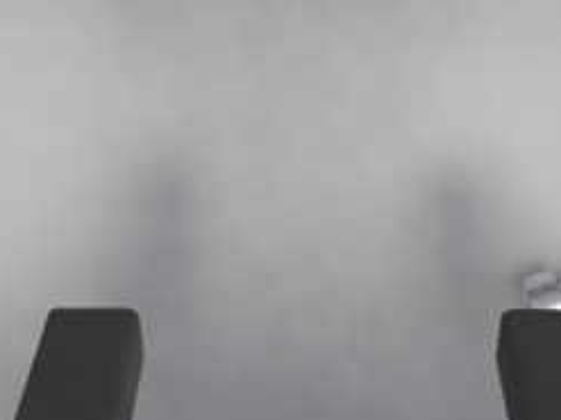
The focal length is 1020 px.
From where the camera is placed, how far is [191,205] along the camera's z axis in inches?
7.03

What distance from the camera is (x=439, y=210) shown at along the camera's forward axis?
174 millimetres

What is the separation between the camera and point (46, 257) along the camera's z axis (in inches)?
7.27

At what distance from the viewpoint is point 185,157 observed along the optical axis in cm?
17.6

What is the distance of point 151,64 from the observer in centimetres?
17.1
